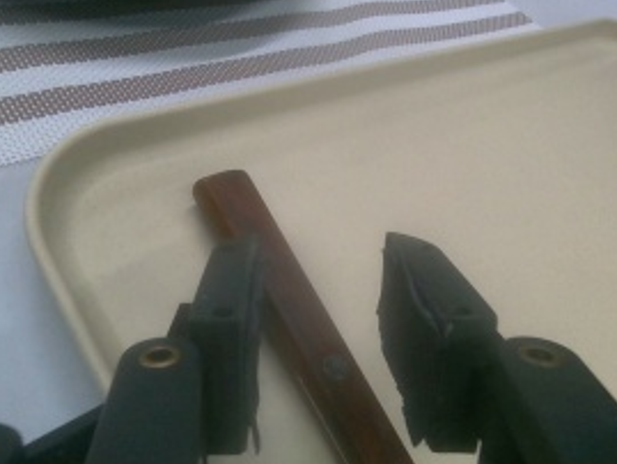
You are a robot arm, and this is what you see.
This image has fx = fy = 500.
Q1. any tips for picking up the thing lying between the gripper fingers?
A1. grip it across its narrow width, and watch for a sharp end

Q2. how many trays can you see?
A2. just one

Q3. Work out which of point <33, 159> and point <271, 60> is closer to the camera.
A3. Pretty sure it's point <33, 159>.

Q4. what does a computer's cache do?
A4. it keeps recently or often used data close by so it can be fetched faster.

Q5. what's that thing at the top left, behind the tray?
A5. it's a white woven mat or cloth with brownish stripes.

